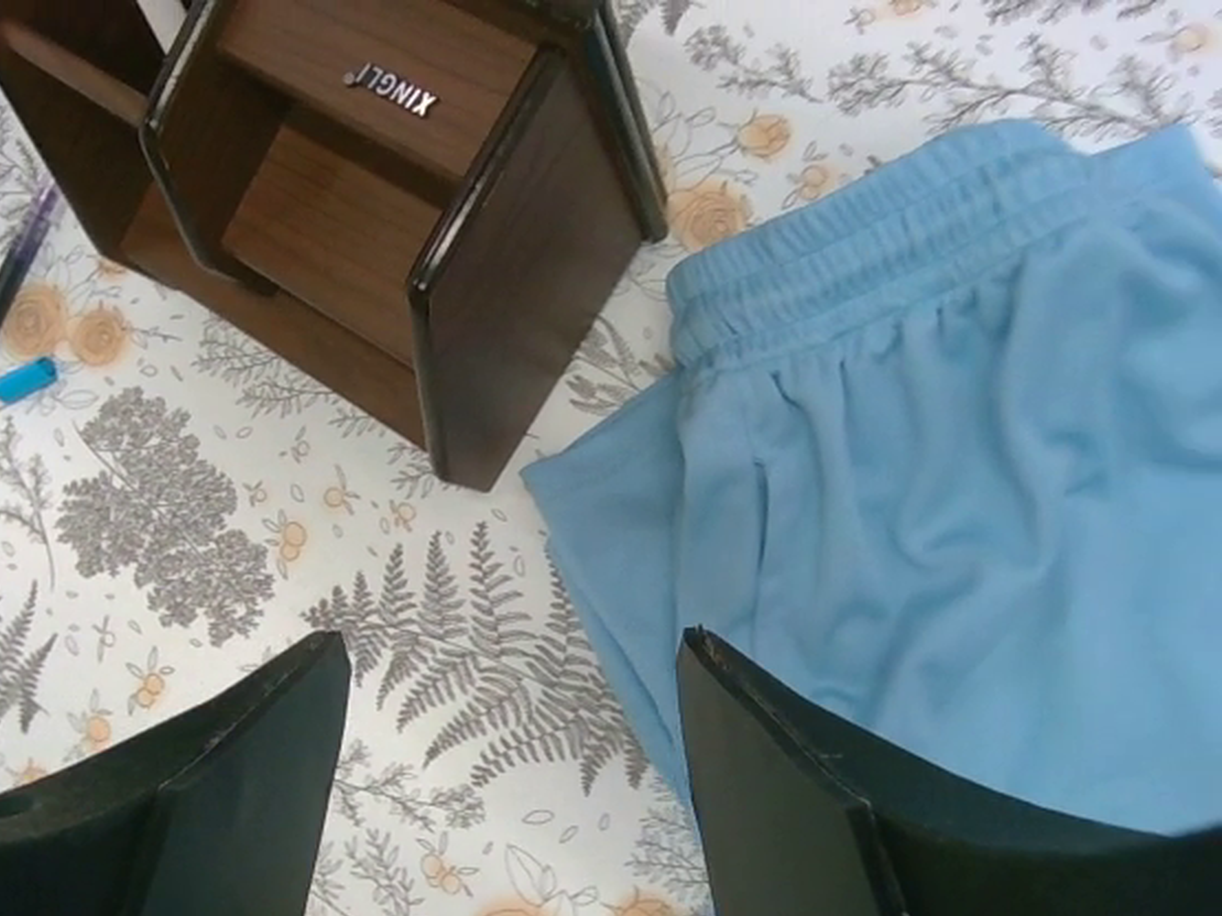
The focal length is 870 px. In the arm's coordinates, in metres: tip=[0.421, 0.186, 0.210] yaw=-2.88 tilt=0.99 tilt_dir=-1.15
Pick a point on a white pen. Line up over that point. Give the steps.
White pen: pixel (36, 375)
Where the gripper would land: (629, 638)
Gap right in the image: about -0.278 m
Gap up in the image: about 0.121 m
Image right, in the arm's axes = (cos(yaw), sin(yaw)) = (cos(-2.88), sin(-2.88)) = (-0.966, -0.259)
Image up, in the arm's axes = (-sin(yaw), cos(yaw)) = (0.259, -0.966)
Move = gap right * image right + gap up * image up = -0.278 * (-0.966, -0.259) + 0.121 * (0.259, -0.966) = (0.300, -0.045) m
Goal = tip + move = (0.421, 0.186) + (0.300, -0.045) = (0.721, 0.141) m
Length of the move = sqrt(0.300^2 + (-0.045)^2) = 0.303 m
Lined up to begin with (within 0.02 m)? 0.303 >= 0.02, so no
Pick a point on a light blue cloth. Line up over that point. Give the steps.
Light blue cloth: pixel (921, 467)
Where the gripper would land: (629, 638)
Gap right in the image: about 0.097 m
Gap up in the image: about 0.055 m
Image right, in the arm's axes = (cos(yaw), sin(yaw)) = (cos(-2.88), sin(-2.88)) = (-0.966, -0.259)
Image up, in the arm's axes = (-sin(yaw), cos(yaw)) = (0.259, -0.966)
Move = gap right * image right + gap up * image up = 0.097 * (-0.966, -0.259) + 0.055 * (0.259, -0.966) = (-0.079, -0.078) m
Goal = tip + move = (0.421, 0.186) + (-0.079, -0.078) = (0.342, 0.108) m
Length of the move = sqrt((-0.079)^2 + (-0.078)^2) = 0.111 m
Lined up to begin with (within 0.02 m)? 0.111 >= 0.02, so no
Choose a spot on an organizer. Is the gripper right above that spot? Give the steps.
Organizer: pixel (408, 188)
Where the gripper would land: (629, 638)
Gap right in the image: about -0.059 m
Gap up in the image: about 0.142 m
Image right, in the arm's axes = (cos(yaw), sin(yaw)) = (cos(-2.88), sin(-2.88)) = (-0.966, -0.259)
Image up, in the arm's axes = (-sin(yaw), cos(yaw)) = (0.259, -0.966)
Move = gap right * image right + gap up * image up = -0.059 * (-0.966, -0.259) + 0.142 * (0.259, -0.966) = (0.094, -0.122) m
Goal = tip + move = (0.421, 0.186) + (0.094, -0.122) = (0.515, 0.064) m
Length of the move = sqrt(0.094^2 + (-0.122)^2) = 0.154 m
Lined up (within 0.02 m)? 0.154 >= 0.02, so no
